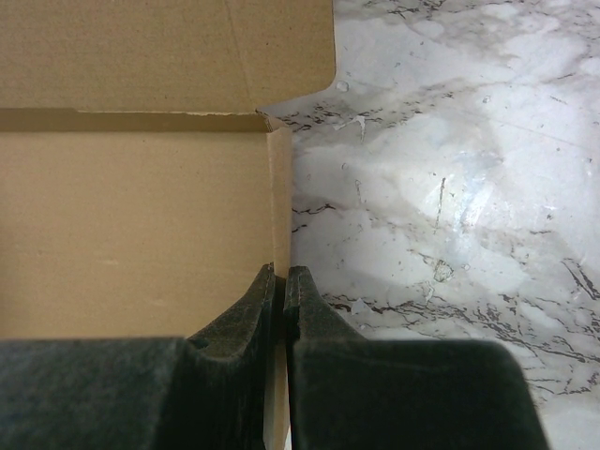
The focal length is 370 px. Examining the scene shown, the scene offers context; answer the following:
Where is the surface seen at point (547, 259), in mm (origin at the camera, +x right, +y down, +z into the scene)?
(108, 14, 161)

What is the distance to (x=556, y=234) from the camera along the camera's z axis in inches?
6.29

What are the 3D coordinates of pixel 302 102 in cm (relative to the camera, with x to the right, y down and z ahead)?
(0.0, -6.3, 18.6)

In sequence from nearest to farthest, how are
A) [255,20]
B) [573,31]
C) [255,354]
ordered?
1. [255,354]
2. [255,20]
3. [573,31]

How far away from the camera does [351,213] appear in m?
0.182

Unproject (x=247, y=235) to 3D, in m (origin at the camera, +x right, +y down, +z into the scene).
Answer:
(-0.024, 0.004, 0.164)

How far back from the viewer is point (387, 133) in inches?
6.95

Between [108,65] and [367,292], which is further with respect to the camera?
[367,292]

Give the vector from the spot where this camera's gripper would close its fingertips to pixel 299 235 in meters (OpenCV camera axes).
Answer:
(0.006, -0.014, 0.040)

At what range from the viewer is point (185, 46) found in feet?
0.455

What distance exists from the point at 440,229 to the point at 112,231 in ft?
0.510

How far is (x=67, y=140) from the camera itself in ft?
0.558

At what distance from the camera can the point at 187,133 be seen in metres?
0.159

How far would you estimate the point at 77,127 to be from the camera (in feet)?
0.541

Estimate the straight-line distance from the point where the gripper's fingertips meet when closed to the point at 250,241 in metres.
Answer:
0.025

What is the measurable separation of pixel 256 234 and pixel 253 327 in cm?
8.1

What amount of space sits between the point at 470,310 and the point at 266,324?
4.67 inches

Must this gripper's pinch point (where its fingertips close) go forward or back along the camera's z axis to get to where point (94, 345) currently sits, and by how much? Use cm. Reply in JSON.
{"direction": "back", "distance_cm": 11.5}

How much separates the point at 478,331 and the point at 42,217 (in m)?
0.217

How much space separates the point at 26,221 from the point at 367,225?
0.557ft

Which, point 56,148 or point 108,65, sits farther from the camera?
point 56,148

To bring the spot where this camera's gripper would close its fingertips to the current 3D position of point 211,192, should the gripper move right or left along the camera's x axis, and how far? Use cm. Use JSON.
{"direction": "left", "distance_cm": 3.3}

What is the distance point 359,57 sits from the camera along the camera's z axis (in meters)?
0.178

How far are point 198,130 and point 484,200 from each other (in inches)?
5.13

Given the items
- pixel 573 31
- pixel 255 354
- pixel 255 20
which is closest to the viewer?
pixel 255 354

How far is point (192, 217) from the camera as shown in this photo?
0.547 ft

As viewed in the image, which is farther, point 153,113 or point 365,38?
point 365,38
